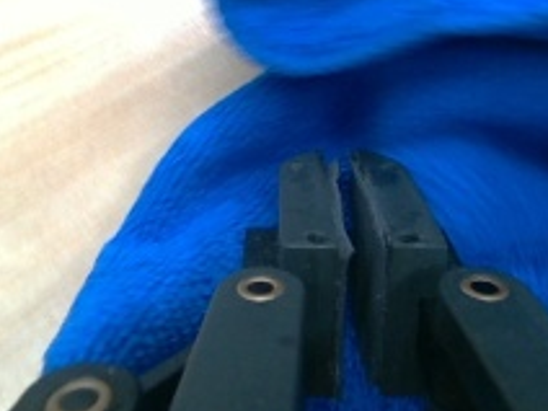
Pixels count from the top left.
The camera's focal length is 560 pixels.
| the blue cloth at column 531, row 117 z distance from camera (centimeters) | 10.8 |
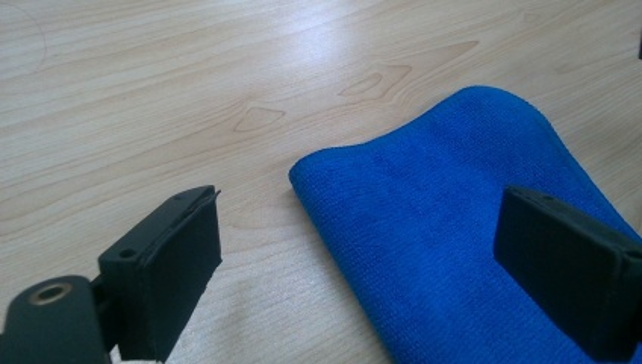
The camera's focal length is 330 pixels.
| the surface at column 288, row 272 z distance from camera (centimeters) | 14.6 |
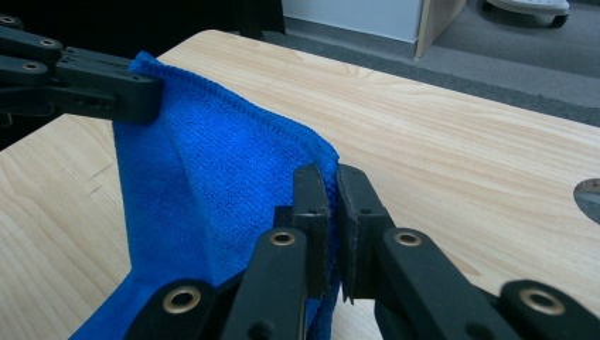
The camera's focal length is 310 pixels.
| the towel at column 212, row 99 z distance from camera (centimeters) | 14.4 |
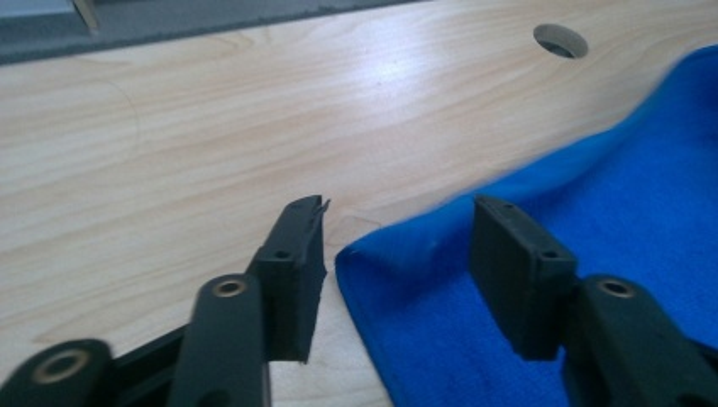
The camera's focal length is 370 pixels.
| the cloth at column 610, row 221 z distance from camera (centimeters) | 21.3 |
